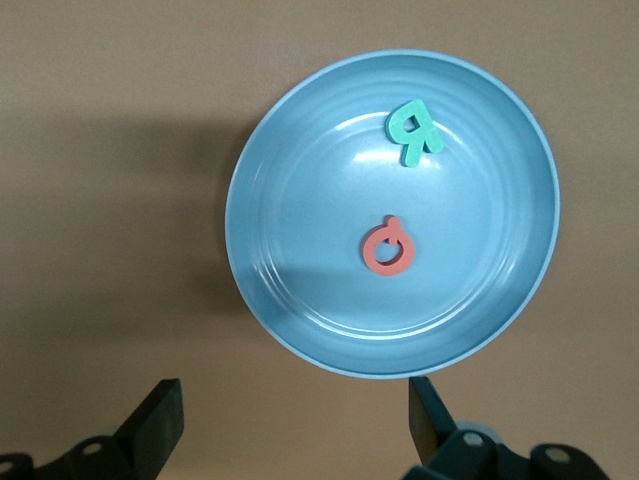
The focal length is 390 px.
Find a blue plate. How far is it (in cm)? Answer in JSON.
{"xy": [320, 175], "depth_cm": 23.5}
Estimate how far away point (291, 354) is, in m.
0.272
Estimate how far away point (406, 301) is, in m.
0.258
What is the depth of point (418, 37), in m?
0.221
